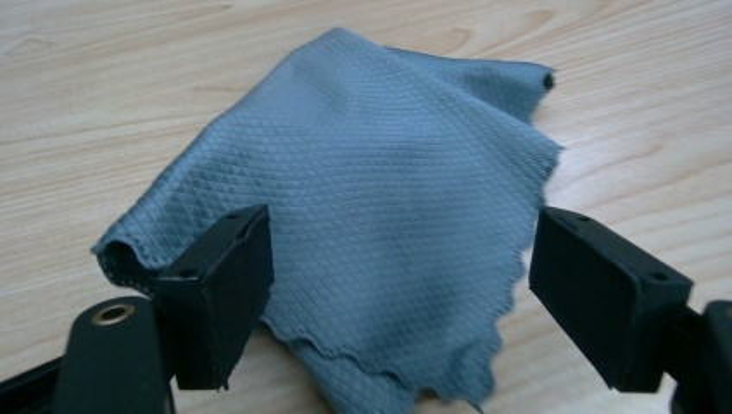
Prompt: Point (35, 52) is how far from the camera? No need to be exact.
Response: 19 cm

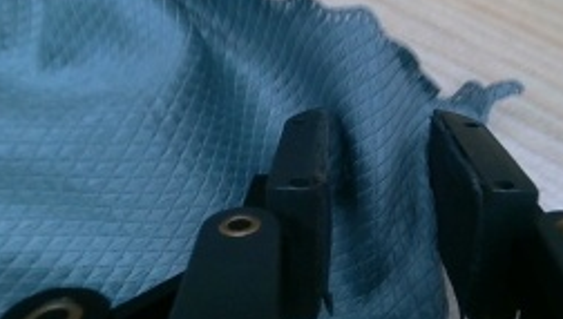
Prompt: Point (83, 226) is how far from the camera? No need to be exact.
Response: 10 cm

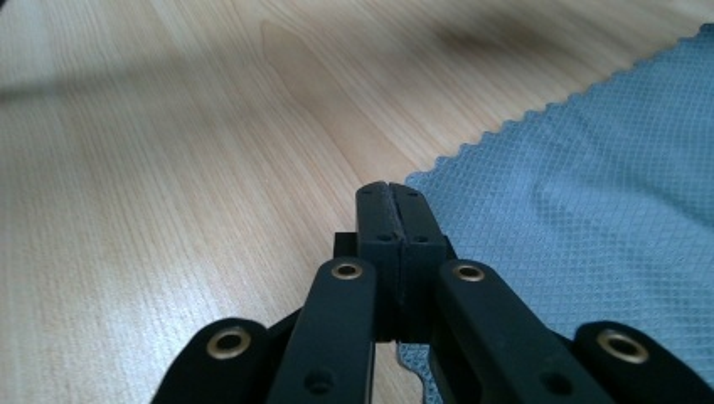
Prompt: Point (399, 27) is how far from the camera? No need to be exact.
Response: 20 cm

